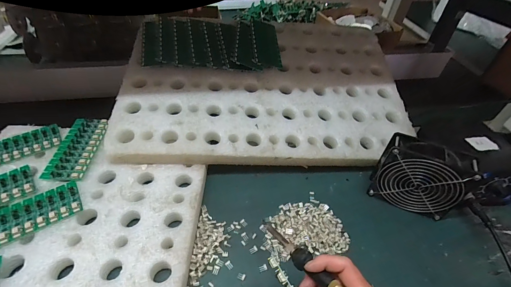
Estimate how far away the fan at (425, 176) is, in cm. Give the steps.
Endpoints: (378, 160), (474, 190)
Physical span ≈ 16.0 cm
Span in the image = √((474 − 378)² + (190 − 160)²) = 101 px
Focal length ≈ 260 px
Distance = focal length × physical span / span in the image = 260 × 16.0 / 101 = 41.2 cm
